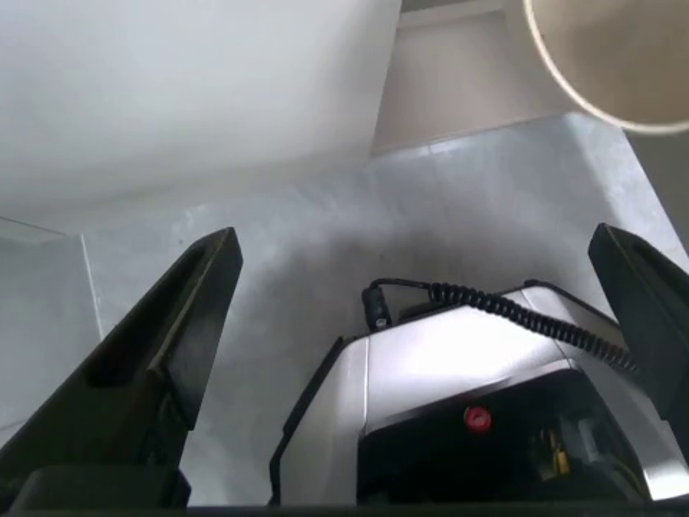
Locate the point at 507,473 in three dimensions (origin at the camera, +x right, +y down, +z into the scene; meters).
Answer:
(0.172, 0.227, 0.477)

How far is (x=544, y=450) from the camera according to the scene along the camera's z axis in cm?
48.2

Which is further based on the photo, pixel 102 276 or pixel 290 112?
pixel 102 276

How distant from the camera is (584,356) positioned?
19.16 inches

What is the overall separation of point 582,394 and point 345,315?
0.364m

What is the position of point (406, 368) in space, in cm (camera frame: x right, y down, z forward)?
(6.6, 11.5, 48.7)

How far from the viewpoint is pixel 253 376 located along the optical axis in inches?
28.40

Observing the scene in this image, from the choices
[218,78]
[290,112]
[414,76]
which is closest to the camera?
[218,78]

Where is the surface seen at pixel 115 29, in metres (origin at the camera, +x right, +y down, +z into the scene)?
(-0.124, -0.125, 0.266)

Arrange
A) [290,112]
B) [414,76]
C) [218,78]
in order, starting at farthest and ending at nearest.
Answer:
[414,76]
[290,112]
[218,78]

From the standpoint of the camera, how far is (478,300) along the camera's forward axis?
0.484 metres

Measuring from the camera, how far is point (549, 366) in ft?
1.597

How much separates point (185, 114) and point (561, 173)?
2.126 feet

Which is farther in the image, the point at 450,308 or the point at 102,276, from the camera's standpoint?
the point at 102,276

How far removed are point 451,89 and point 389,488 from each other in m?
0.534

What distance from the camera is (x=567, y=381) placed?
48.8 cm

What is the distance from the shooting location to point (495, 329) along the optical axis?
1.591 feet

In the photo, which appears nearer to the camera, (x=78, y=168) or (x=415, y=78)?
(x=78, y=168)

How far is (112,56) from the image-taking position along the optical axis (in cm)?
28.9

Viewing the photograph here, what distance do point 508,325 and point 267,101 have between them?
0.323 m

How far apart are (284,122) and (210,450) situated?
51.1cm

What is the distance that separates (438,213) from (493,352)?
1.089 ft

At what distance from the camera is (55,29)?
257 millimetres
